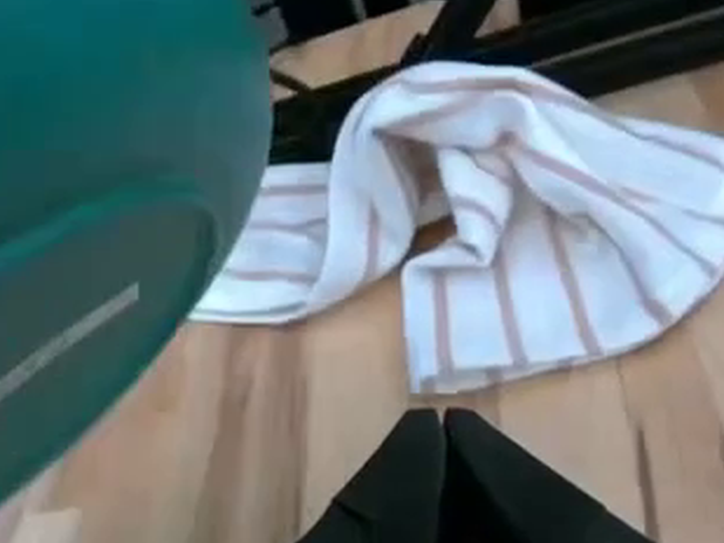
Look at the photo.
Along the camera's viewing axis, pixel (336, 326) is 17.1 in out.
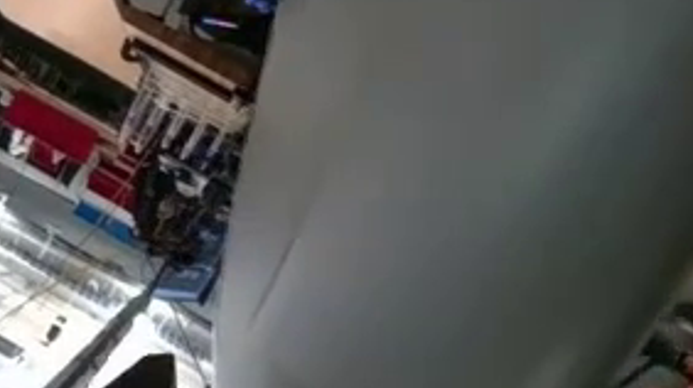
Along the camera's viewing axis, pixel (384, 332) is 2.9 in out.
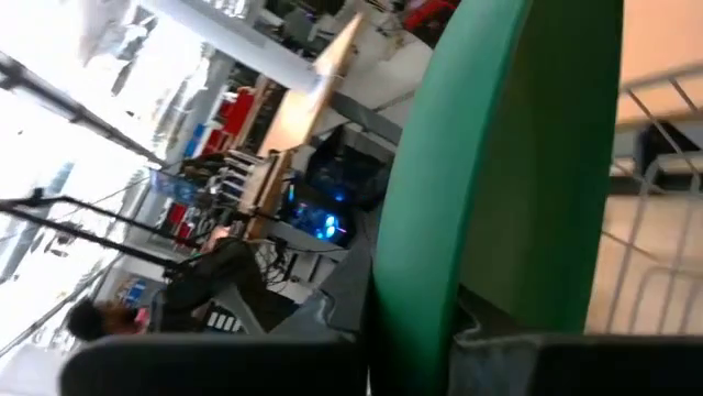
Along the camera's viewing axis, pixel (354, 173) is 91.9 in out.
